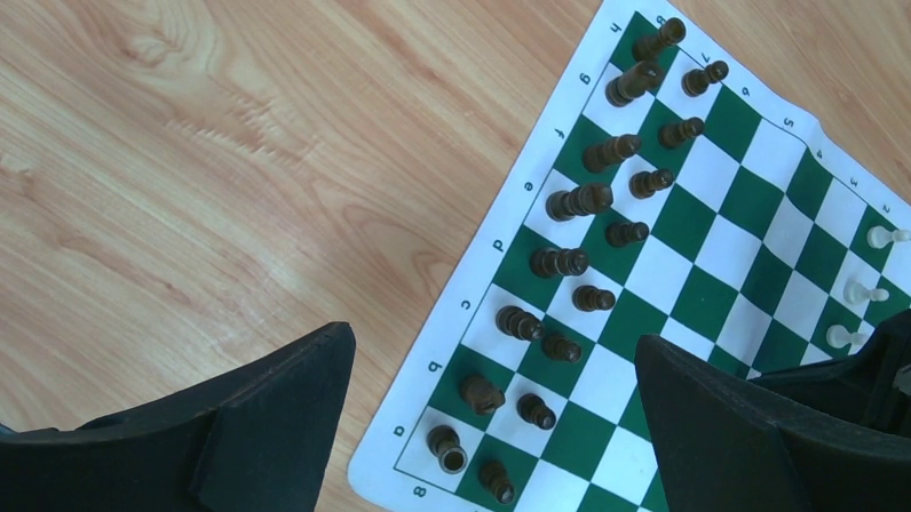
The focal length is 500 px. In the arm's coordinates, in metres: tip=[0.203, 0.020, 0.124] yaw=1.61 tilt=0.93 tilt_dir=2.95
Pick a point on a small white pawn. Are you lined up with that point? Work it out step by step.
Small white pawn: at (880, 237)
Going straight down, the gripper lands at: (428, 318)
Offset right in the picture ~ 0.320 m
Offset up in the picture ~ 0.059 m
Picture right, in the arm's axes = (cos(yaw), sin(yaw)) = (cos(1.61), sin(1.61)) = (-0.039, 0.999)
Picture up, in the arm's axes = (-sin(yaw), cos(yaw)) = (-0.999, -0.039)
Move = offset right * picture right + offset up * picture up = 0.320 * (-0.039, 0.999) + 0.059 * (-0.999, -0.039) = (-0.071, 0.317) m
Goal = tip + move = (0.203, 0.020) + (-0.071, 0.317) = (0.132, 0.337) m
Length of the move = sqrt((-0.071)**2 + 0.317**2) = 0.325 m
Lined up (within 0.02 m)? 0.325 >= 0.02, so no
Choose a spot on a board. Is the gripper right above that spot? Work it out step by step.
Board: at (729, 285)
Going straight down, the gripper lands at: (428, 318)
Offset right in the picture ~ 0.193 m
Offset up in the picture ~ 0.021 m
Picture right, in the arm's axes = (cos(yaw), sin(yaw)) = (cos(1.61), sin(1.61)) = (-0.039, 0.999)
Picture up, in the arm's axes = (-sin(yaw), cos(yaw)) = (-0.999, -0.039)
Move = offset right * picture right + offset up * picture up = 0.193 * (-0.039, 0.999) + 0.021 * (-0.999, -0.039) = (-0.029, 0.192) m
Goal = tip + move = (0.203, 0.020) + (-0.029, 0.192) = (0.174, 0.212) m
Length of the move = sqrt((-0.029)**2 + 0.192**2) = 0.194 m
Lined up (within 0.02 m)? 0.194 >= 0.02, so no
